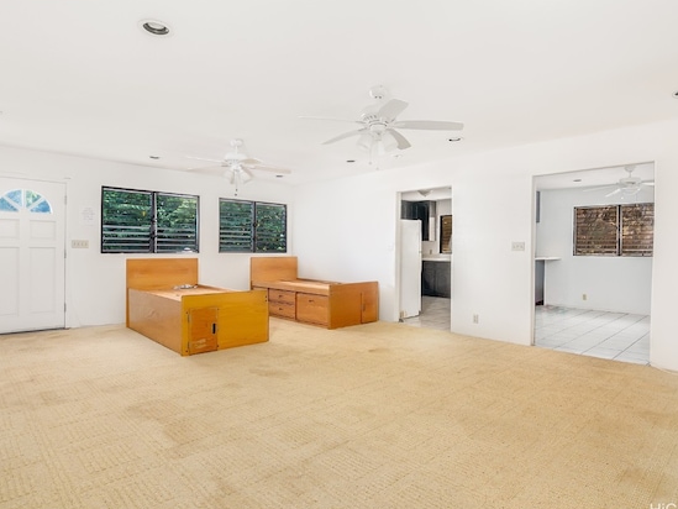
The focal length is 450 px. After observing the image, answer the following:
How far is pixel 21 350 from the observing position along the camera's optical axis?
5116 mm

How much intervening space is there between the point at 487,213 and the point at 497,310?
4.18 ft

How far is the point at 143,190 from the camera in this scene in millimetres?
6969

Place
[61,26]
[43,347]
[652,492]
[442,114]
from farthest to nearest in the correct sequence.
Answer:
1. [43,347]
2. [442,114]
3. [61,26]
4. [652,492]

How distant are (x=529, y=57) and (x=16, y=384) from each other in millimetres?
4848

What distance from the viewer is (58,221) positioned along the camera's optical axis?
246 inches

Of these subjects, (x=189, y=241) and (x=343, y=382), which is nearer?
(x=343, y=382)

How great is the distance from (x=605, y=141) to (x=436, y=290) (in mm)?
5825

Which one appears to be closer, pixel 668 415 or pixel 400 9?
pixel 400 9

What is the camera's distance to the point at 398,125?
357 cm

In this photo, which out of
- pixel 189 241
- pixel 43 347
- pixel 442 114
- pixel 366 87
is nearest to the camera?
pixel 366 87

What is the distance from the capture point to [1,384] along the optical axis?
3.94 metres

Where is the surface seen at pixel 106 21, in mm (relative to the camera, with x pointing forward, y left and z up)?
(2675, 1363, 1370)

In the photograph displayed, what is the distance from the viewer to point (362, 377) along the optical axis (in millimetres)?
4125

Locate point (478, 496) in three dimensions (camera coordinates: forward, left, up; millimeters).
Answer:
(2273, -720, -1244)

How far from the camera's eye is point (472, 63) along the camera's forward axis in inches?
122

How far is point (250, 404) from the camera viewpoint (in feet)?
11.4

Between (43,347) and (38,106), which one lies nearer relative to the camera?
(38,106)

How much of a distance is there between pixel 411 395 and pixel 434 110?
251 cm

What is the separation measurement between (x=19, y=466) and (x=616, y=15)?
4260mm

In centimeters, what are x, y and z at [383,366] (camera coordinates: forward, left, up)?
(448, -45, -113)

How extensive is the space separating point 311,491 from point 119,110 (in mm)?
3735

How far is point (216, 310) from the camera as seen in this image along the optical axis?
16.7 ft
